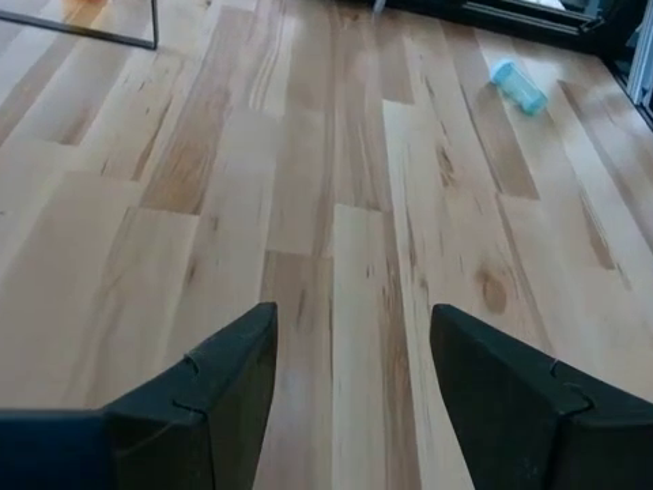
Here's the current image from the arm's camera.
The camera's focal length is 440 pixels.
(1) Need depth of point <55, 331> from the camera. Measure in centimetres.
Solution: about 22.2 centimetres
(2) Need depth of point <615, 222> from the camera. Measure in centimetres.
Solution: about 37.1 centimetres
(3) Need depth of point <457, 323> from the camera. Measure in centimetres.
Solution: about 9.3 centimetres
